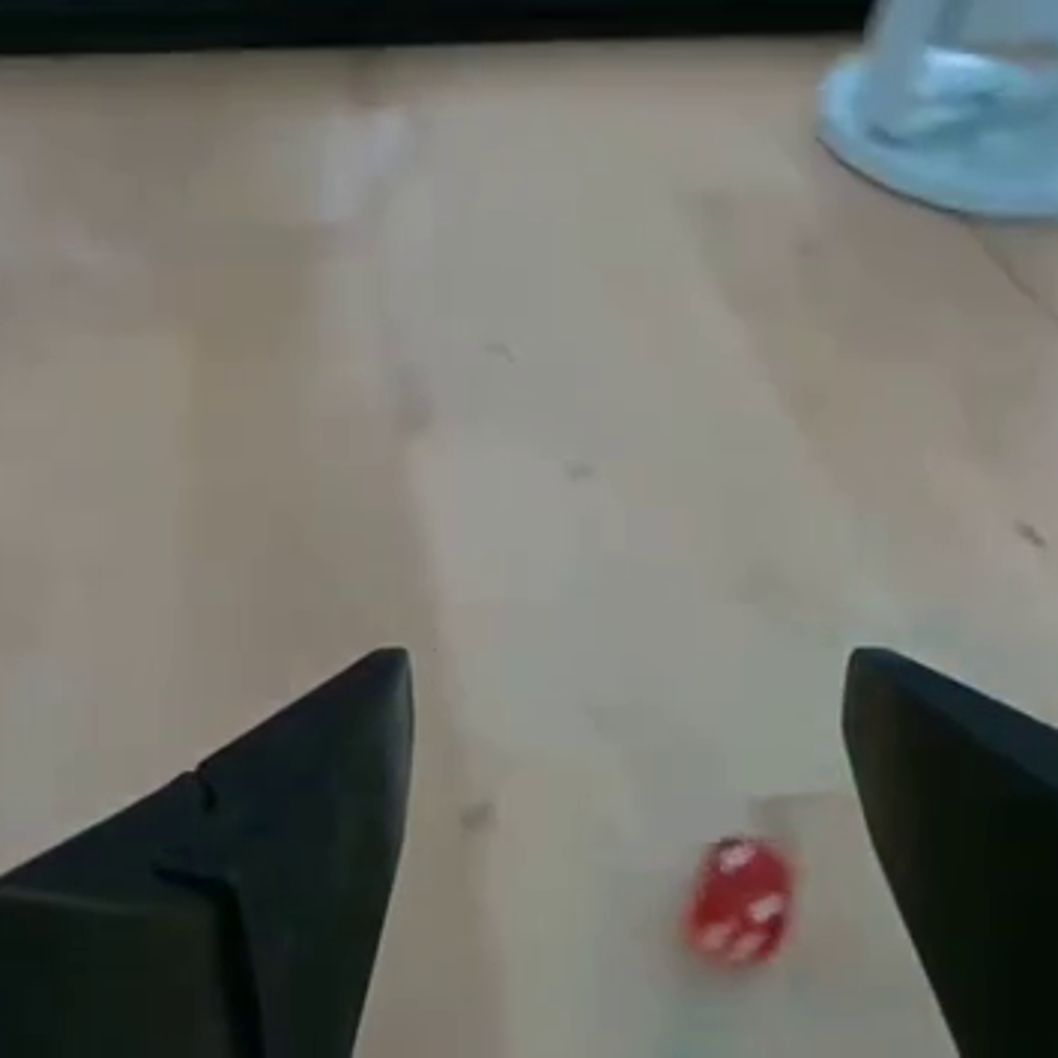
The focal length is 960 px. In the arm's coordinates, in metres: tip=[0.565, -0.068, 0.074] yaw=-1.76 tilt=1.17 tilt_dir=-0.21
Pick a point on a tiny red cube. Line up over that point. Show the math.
Tiny red cube: at (739, 901)
Where the gripper would land: (578, 924)
Error right in the image ≈ 0.024 m
Error up in the image ≈ 0.003 m
Image right, in the arm's axes = (cos(yaw), sin(yaw)) = (cos(-1.76), sin(-1.76)) = (-0.188, -0.982)
Image up, in the arm's axes = (-sin(yaw), cos(yaw)) = (0.982, -0.188)
Move = error right × image right + error up × image up = 0.024 × (-0.188, -0.982) + 0.003 × (0.982, -0.188) = (-0.002, -0.024) m
Goal = tip + move = (0.565, -0.068) + (-0.002, -0.024) = (0.563, -0.092) m
Length of the move = √((-0.002)² + (-0.024)²) = 0.024 m
Lined up before the move (within 0.02 m)? 0.024 ≥ 0.02, so no
